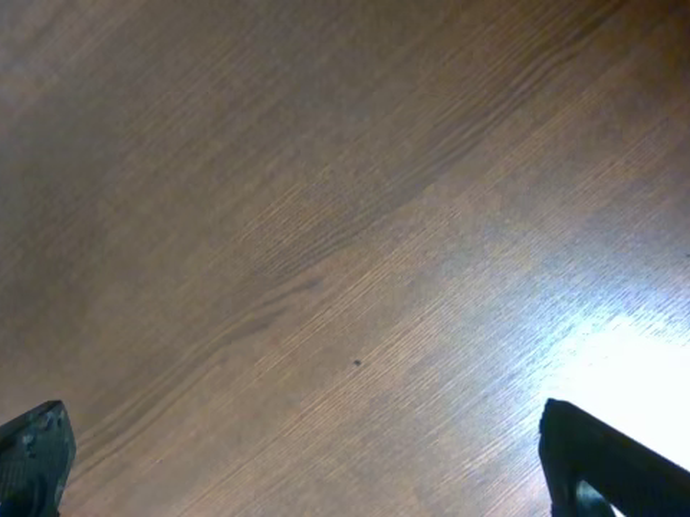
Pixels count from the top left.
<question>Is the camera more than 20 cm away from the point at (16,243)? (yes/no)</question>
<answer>Yes.</answer>
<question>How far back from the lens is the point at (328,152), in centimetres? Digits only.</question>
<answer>37.4</answer>
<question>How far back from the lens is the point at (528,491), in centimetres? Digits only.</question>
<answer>36.7</answer>
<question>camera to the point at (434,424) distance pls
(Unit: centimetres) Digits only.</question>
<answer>36.8</answer>
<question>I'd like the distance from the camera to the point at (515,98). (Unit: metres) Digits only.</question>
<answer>0.379</answer>
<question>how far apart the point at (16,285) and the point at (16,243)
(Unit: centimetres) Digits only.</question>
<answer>3.5</answer>
